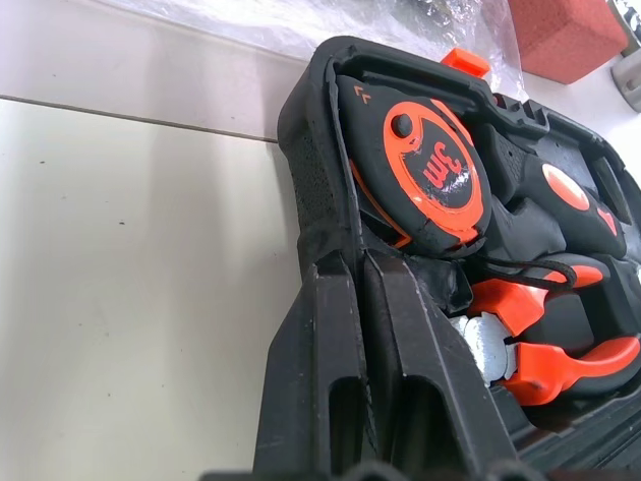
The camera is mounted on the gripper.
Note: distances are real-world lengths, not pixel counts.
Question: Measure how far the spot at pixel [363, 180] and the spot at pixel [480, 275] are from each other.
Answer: Roughly 56mm in a straight line.

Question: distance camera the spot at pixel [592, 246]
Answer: 174mm from the camera.

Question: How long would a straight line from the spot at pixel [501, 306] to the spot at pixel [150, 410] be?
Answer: Around 105mm.

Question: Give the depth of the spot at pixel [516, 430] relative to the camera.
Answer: Estimated at 114mm.

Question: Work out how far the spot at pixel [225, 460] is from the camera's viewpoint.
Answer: 92mm, roughly.

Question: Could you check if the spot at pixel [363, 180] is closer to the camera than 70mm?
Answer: no

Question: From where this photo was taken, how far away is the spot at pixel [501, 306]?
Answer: Maybe 128mm.

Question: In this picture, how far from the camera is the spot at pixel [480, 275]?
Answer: Estimated at 135mm.

